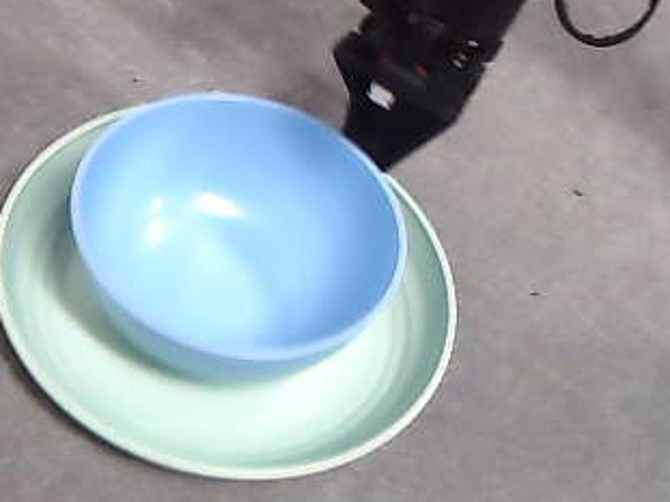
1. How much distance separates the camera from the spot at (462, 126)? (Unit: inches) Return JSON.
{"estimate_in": 21.8}
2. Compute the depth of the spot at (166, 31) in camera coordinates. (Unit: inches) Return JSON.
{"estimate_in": 21.4}
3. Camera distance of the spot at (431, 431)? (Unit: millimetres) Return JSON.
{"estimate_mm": 424}
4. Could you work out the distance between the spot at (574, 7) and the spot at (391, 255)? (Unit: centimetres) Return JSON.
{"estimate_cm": 30.7}
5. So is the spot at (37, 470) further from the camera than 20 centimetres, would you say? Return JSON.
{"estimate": true}
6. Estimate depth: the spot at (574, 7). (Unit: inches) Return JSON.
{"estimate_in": 25.6}
